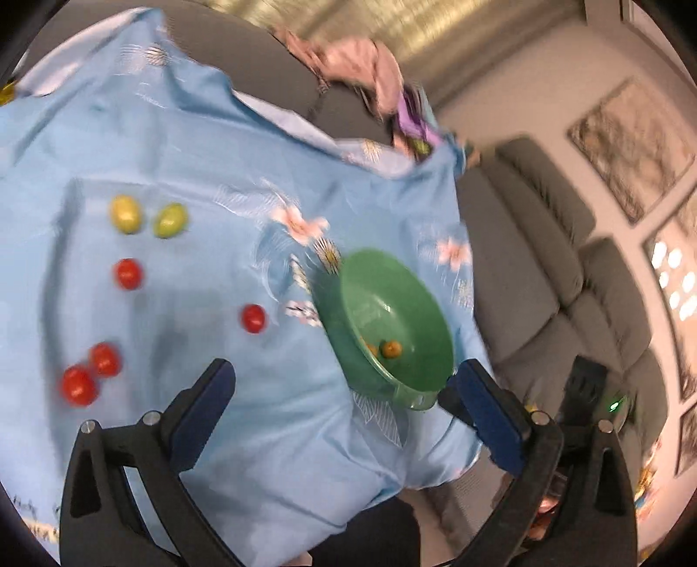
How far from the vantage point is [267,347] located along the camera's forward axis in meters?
0.266

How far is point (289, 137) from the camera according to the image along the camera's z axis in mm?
546

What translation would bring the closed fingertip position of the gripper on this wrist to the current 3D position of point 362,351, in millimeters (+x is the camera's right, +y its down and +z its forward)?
(13, 28, 117)

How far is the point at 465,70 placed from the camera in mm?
984

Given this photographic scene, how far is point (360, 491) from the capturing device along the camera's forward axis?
0.232 meters

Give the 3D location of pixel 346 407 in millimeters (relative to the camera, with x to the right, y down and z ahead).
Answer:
(-4, 129, 261)

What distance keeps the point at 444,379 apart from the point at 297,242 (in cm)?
26.1

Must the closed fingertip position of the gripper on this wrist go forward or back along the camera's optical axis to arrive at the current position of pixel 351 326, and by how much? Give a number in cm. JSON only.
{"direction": "forward", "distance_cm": 12.3}

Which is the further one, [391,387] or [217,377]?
[391,387]

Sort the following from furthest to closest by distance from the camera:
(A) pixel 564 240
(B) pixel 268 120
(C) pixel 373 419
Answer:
(A) pixel 564 240, (B) pixel 268 120, (C) pixel 373 419

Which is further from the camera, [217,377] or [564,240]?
[564,240]

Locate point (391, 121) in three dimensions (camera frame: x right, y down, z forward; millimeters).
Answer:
(126, -488, 688)

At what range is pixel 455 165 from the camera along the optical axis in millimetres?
788

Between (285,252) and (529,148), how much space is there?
3.902 ft

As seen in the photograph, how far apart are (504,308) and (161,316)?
2.927 ft

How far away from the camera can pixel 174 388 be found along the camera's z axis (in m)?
0.181

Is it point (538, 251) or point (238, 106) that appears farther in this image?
point (538, 251)

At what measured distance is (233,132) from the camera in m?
0.435

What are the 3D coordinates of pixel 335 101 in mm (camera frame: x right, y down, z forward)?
(-35, -466, 563)

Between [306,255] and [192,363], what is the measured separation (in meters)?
0.229

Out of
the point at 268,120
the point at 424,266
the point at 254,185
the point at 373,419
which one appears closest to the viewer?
the point at 373,419

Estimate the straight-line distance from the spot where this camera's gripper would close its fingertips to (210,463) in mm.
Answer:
141

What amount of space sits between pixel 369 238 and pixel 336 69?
0.433 meters

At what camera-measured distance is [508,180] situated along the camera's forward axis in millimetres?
916

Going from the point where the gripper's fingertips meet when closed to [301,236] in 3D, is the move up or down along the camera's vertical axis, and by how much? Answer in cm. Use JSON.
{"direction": "up", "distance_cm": 10.1}

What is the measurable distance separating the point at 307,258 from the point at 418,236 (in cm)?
46.7

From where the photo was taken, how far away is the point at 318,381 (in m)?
0.257
